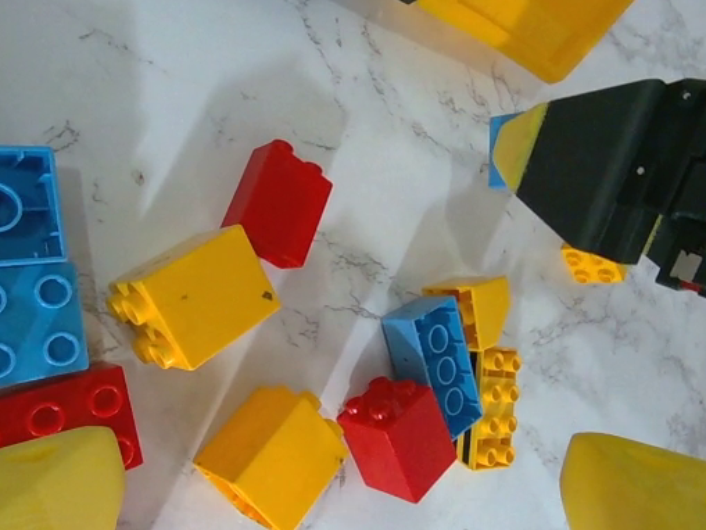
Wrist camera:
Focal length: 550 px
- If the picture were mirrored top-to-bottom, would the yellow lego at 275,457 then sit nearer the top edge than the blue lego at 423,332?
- yes
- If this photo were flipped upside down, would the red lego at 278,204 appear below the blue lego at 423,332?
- yes
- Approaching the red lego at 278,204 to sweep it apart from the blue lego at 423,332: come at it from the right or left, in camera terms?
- right
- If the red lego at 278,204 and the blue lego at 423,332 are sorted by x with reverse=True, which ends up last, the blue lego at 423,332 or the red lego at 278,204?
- the red lego
